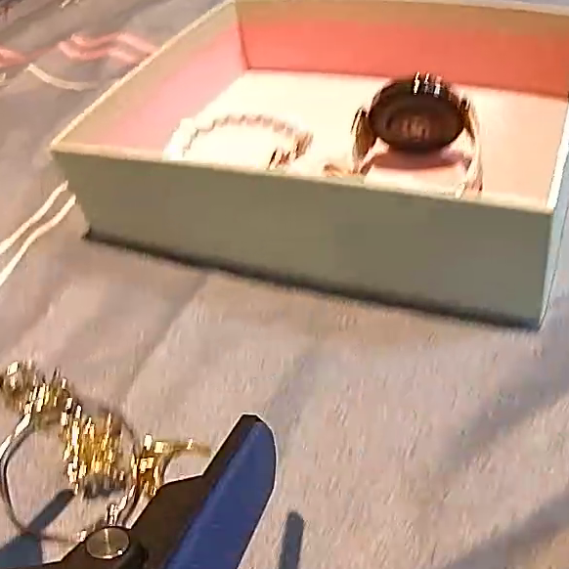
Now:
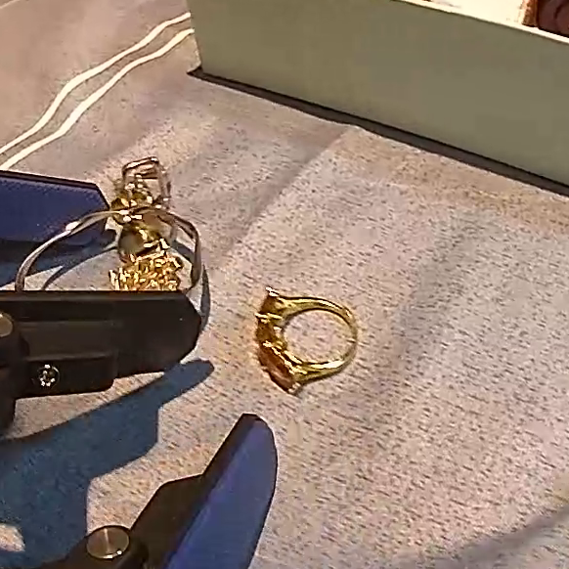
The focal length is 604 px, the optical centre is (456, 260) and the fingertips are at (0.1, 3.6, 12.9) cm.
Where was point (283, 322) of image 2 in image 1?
[160, 466]
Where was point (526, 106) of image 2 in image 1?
[342, 246]
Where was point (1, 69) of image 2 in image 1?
out of view
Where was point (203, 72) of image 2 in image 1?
[94, 235]
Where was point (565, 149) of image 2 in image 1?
[389, 271]
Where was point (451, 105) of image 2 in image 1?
[288, 248]
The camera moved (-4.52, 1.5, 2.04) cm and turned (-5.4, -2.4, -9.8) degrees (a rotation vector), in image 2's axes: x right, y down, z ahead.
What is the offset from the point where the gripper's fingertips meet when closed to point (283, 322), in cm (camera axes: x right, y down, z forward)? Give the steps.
Match in image 1: (160, 466)
Lens distortion: too large to triangulate
Depth by eye ≈ 14.0 cm
Right of the camera ≈ -4.2 cm
Down from the camera ≈ 1.5 cm
From the fingertips = (right, down, depth) - fingertips = (-4.2, 1.5, 14.0) - (0.1, 3.6, 12.9) = (-4.3, -2.1, 1.1) cm
Between the fingers? no
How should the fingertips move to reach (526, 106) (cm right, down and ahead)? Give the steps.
Match in image 1: (342, 246)
Lens distortion: small
With the camera's turn undone = (342, 246) rotated by (5.4, 2.4, 9.8) degrees = (376, 172)
Disparity in x = 376 - 526 = -150 px
Pixels from centre = 376 - 456 = -80 px
Depth = (focal length * move right - pixels from centre * move ahead) / disparity = (604 * (-4.52) - (-80) * 2.04) / (-150) = (-2730.08 - (-163.2)) / (-150) = -2566.88 / (-150) = 17.1 cm
Right of the camera = (x - centre x) * depth / focal length = (526 - 456) * 17.1 / 604 = 2.0 cm
Down from the camera = (y - centre y) * depth / focal length = (106 - 260) * 17.1 / 604 = -4.4 cm
From the fingertips = (right, down, depth) - fingertips = (2.0, -4.4, 17.1) - (0.1, 3.6, 12.9) = (1.9, -8.0, 4.2) cm
Between the fingers? no
